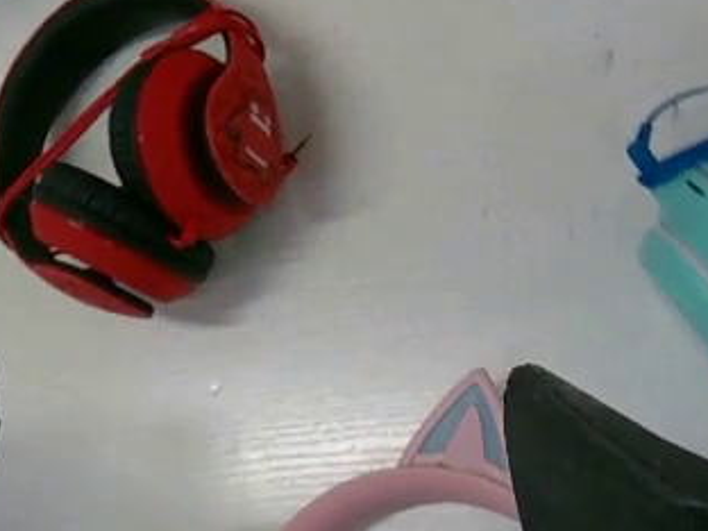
Question: What's the camera depth reading for the spot at pixel [121, 361]?
A: 215 cm
B: 76 cm
C: 46 cm
D: 128 cm
Answer: C

Question: Compute the norm of the vector from the spot at pixel [132, 212] to the spot at pixel [502, 516].
A: 7 cm
B: 34 cm
C: 20 cm
D: 12 cm
Answer: C

Question: Find the real distance, not the image one, between the spot at pixel [121, 361] and the spot at pixel [336, 162].
A: 15 cm
B: 7 cm
Answer: A

Question: Range to the spot at pixel [700, 361]?
A: 35 cm
B: 69 cm
C: 136 cm
D: 267 cm
Answer: A

Question: Pick the nearer of the spot at pixel [228, 409] and the spot at pixel [436, 425].
A: the spot at pixel [228, 409]
B: the spot at pixel [436, 425]
Answer: B

Question: What's the distance to the spot at pixel [132, 212] from the camera position?
A: 18 cm
B: 38 cm
C: 9 cm
D: 80 cm
Answer: B

Question: distance from camera to the spot at pixel [502, 516]?
A: 57 cm
B: 24 cm
C: 37 cm
Answer: C

Question: The spot at pixel [336, 162] is how far from the camera?
A: 15 cm
B: 26 cm
C: 43 cm
Answer: C

